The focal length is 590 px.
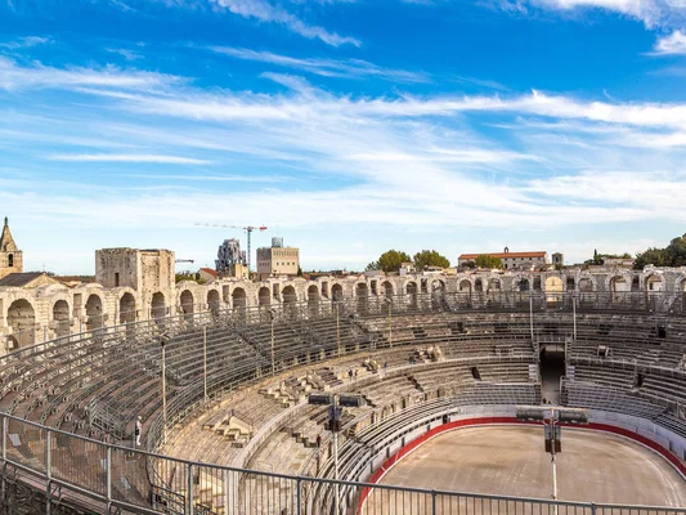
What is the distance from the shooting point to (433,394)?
3457 centimetres

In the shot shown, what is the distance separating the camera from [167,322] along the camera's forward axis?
31786 mm

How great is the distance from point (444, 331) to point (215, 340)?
18.8 m

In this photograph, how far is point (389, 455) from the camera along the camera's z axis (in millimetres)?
27454

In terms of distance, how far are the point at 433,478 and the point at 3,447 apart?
18887 mm

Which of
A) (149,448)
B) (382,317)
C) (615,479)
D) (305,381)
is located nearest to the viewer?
(149,448)

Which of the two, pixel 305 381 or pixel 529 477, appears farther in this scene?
pixel 305 381

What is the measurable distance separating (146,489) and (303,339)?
2486cm

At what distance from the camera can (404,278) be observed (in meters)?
59.5

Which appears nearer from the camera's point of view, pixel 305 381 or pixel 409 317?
pixel 305 381

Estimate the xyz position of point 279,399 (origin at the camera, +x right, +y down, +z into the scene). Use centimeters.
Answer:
(-294, 662, 2759)

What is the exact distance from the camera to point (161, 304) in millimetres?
38330

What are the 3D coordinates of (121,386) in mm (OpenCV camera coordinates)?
(-7903, 4621, 21162)

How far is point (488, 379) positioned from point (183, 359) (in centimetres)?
2018

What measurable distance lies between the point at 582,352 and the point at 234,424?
85.6 ft

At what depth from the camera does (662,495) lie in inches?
907

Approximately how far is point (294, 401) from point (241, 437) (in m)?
6.10

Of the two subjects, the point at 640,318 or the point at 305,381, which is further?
the point at 640,318

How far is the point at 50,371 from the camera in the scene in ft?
62.9

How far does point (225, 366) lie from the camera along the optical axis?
1116 inches

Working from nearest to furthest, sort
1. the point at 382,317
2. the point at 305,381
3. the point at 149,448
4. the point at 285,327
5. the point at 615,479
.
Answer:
the point at 149,448 < the point at 615,479 < the point at 305,381 < the point at 285,327 < the point at 382,317

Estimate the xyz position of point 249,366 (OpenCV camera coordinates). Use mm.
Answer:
(-4669, 5408, 29462)

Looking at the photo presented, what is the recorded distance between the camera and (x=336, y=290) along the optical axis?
182ft
